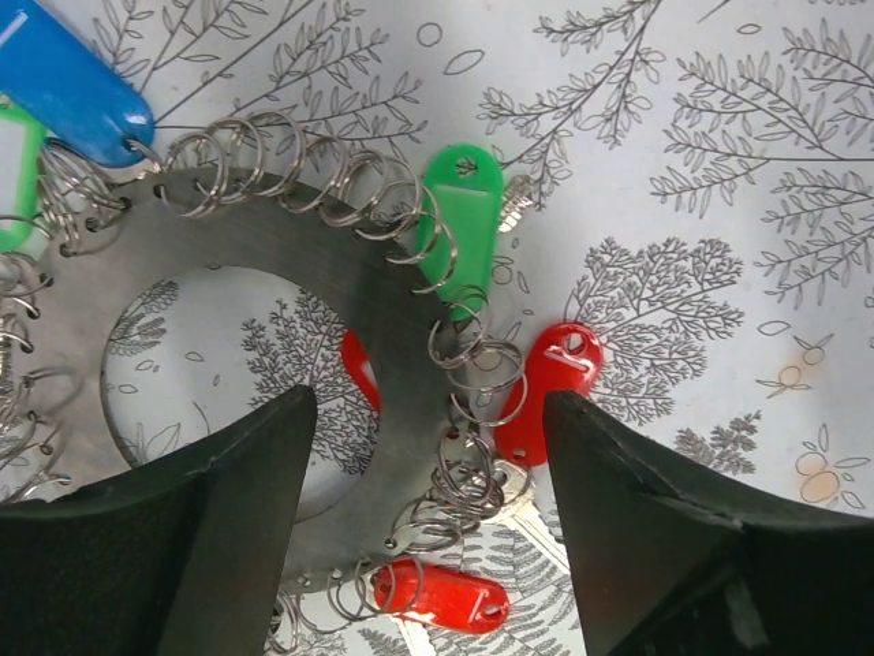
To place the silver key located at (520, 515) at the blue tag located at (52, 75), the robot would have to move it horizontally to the left in the image.
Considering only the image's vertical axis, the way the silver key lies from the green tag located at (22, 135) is down.
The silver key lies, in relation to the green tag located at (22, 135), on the right side of it in the image.
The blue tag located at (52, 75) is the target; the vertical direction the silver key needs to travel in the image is up.
